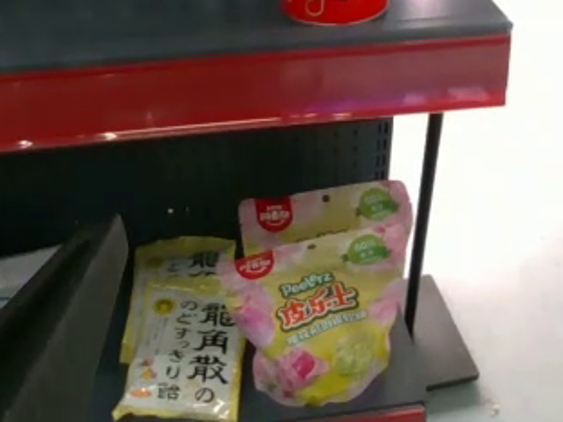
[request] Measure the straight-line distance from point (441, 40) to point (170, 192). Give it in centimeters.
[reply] ~50.6 centimeters
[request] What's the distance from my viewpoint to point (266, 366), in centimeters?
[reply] ~60.3 centimeters
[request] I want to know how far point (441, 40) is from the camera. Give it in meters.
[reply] ~0.336 meters
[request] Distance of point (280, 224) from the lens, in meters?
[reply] ~0.578 meters
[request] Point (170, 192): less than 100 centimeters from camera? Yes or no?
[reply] Yes
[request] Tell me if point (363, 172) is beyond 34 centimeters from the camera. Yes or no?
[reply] Yes
